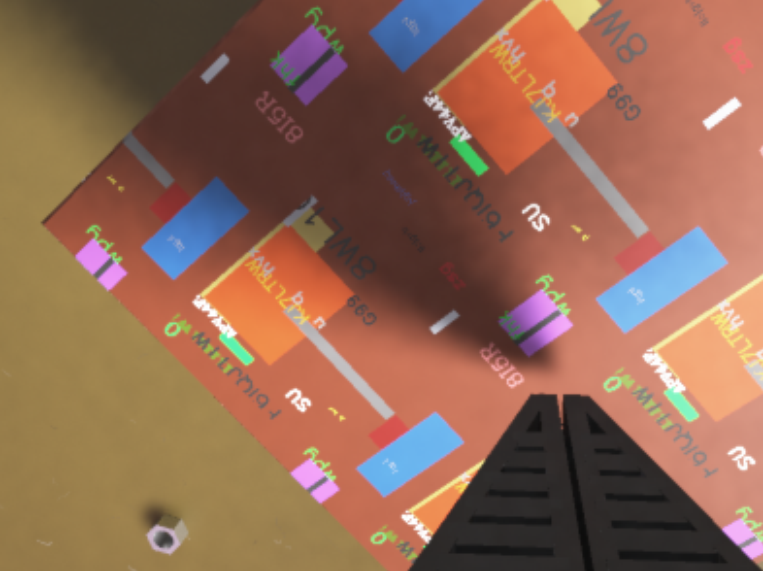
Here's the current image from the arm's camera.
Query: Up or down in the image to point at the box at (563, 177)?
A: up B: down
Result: A
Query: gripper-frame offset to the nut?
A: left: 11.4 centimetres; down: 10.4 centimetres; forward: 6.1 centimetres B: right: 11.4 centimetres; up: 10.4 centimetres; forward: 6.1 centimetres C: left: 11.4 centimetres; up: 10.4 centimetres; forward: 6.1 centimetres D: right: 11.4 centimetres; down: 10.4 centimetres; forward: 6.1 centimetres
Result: A
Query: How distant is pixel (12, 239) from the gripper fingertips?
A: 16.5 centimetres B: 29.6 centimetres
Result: A
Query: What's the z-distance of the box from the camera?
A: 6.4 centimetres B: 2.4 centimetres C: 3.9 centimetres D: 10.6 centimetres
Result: D
